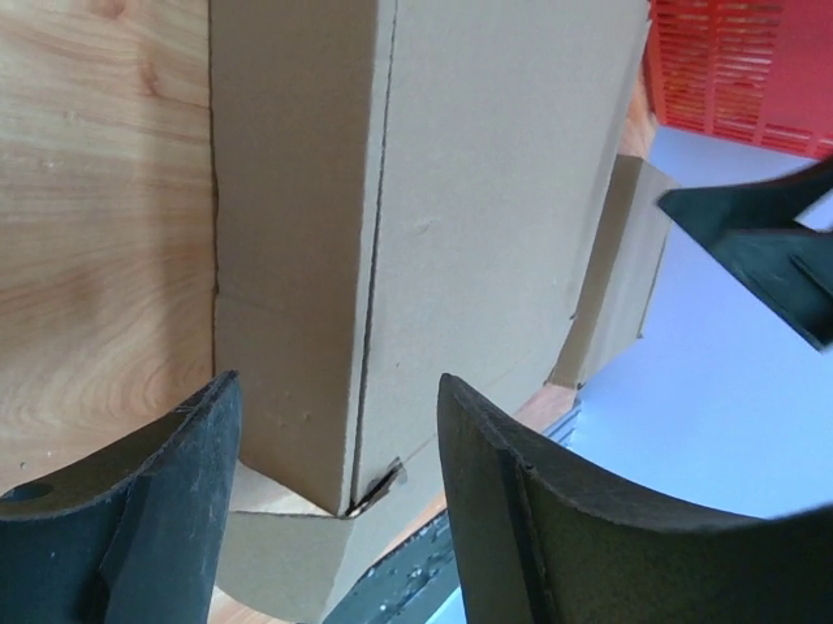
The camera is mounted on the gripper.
How far in the gripper's pointing direction does the cardboard near (622, 272) lie beyond the fingertips? Answer: 9.8 in.
How much lateral travel brings the tool tip in line with the cardboard near (622, 272)? Answer: Right 9.4 in.
How far forward until the jaws are level with the box near (419, 117)? Answer: 2.3 in.
In this wrist-cam shot, is the box near (419, 117) on the left or the right side of the fingers? Answer: Right.
